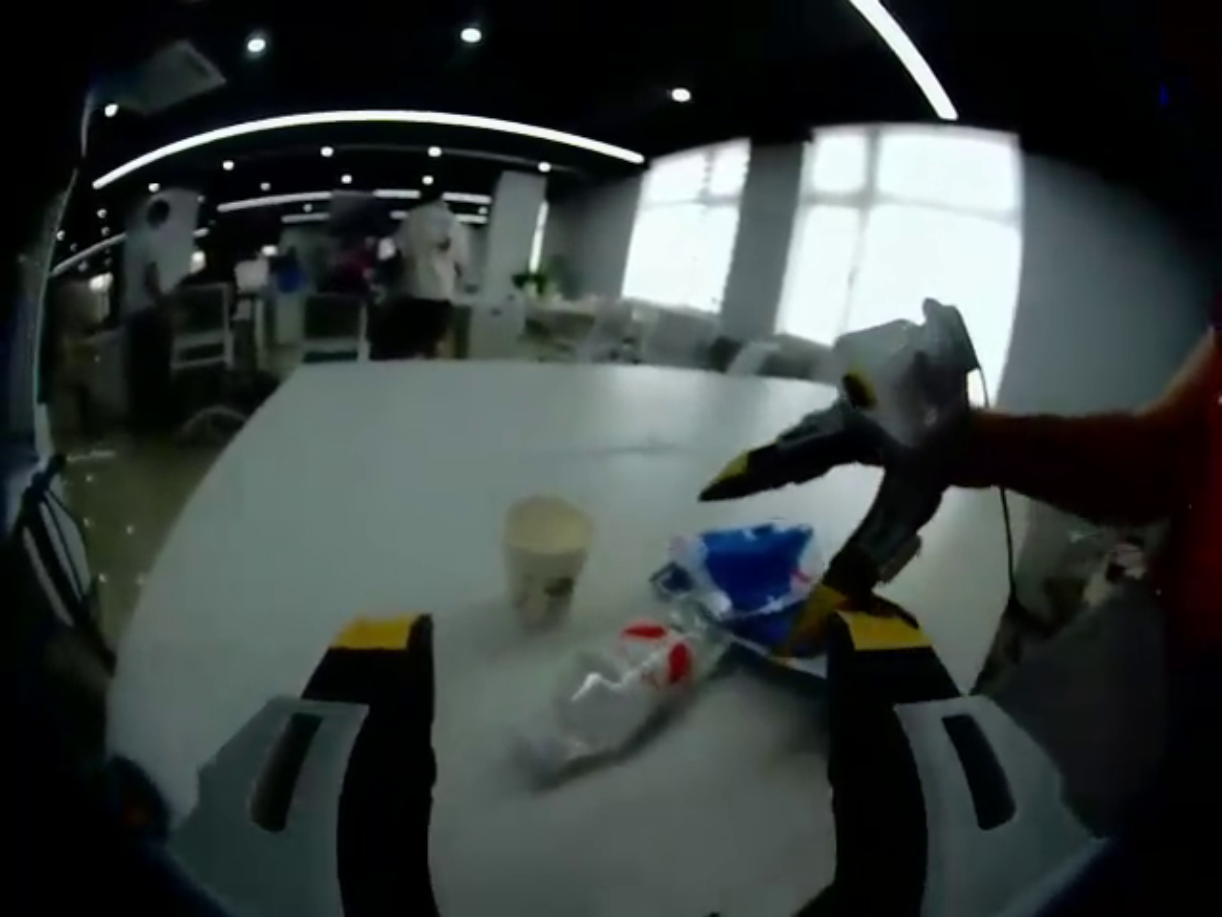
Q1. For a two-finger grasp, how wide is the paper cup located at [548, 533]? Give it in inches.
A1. It's about 2.1 in across.

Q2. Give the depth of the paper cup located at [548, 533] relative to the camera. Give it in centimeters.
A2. Somewhere near 29.2 cm.

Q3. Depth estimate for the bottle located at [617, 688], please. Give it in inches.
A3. The depth is 7.6 in.

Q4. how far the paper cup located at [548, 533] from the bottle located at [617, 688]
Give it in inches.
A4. approx 5.2 in

